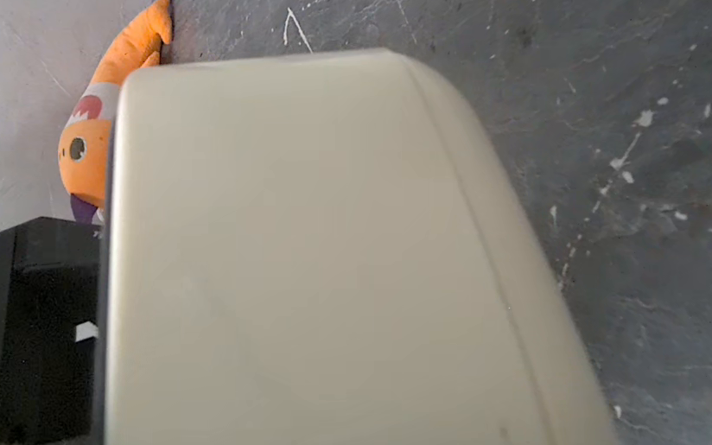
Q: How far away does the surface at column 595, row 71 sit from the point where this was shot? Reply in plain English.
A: Roughly 22.3 cm from the viewpoint.
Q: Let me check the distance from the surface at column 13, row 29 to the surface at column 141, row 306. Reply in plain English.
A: Estimated: 71.3 cm.
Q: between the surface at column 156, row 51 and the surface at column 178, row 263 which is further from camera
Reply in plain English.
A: I think the surface at column 156, row 51.
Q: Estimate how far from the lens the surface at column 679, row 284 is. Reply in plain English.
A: Around 20.3 cm.
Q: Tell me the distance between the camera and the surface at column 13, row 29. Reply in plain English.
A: It's roughly 63.7 cm from the lens.
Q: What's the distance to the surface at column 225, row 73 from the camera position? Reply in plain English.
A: That's 9.4 cm.
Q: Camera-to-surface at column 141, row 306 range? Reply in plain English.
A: Somewhere near 7.3 cm.
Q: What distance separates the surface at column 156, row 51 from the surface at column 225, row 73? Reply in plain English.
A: Somewhere around 56.8 cm.
